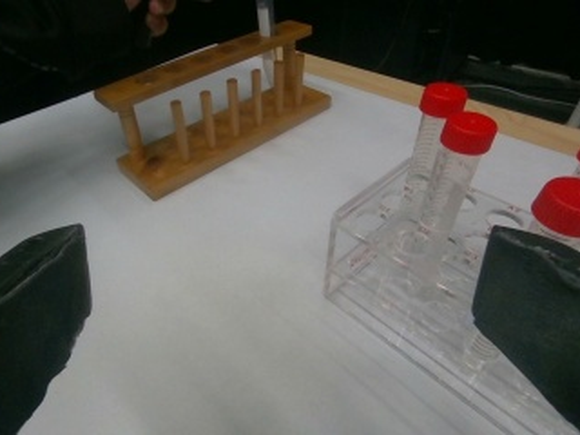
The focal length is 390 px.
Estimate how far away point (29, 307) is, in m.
0.065
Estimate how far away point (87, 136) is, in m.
0.448
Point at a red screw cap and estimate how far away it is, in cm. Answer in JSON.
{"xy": [573, 205], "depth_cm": 12.8}
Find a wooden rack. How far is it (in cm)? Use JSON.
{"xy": [165, 164], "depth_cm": 36.7}
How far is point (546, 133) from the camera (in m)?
0.420
